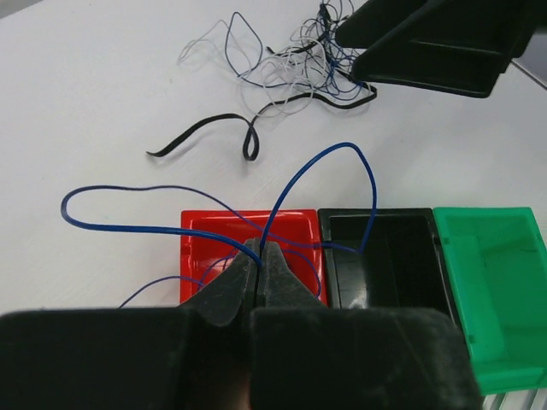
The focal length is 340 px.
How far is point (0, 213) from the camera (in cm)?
32.4
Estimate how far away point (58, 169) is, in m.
0.350
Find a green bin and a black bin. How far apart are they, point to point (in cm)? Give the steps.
Green bin: pixel (494, 251), depth ≈ 39.0 cm
Black bin: pixel (399, 271), depth ≈ 36.9 cm
Difference across the image ≈ 12.2 cm
Depth difference = 39.0 - 36.9 = 2.1 cm
Distance = √(difference across the image² + depth difference²) = √(12.2² + 2.1²) = 12.4 cm
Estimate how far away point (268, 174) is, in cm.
39.8
